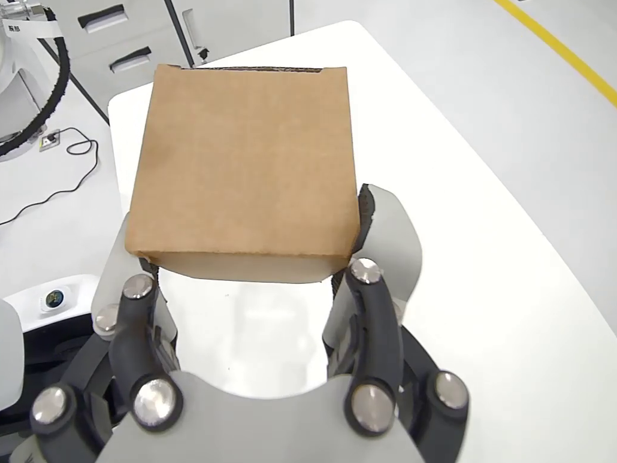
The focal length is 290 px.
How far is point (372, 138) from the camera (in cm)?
51.5
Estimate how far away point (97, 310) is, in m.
0.08
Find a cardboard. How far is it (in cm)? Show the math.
Location: (245, 180)
Edge pixels: (137, 172), (354, 175)
Size in pixels = sqrt((354 - 137)^2 + (175 - 172)^2) = 217 px
Real size ≈ 7.7 cm
Distance = focal length * real size / size in pixels = 290 * 7.7 / 217 = 10.3 cm
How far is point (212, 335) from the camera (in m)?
0.40
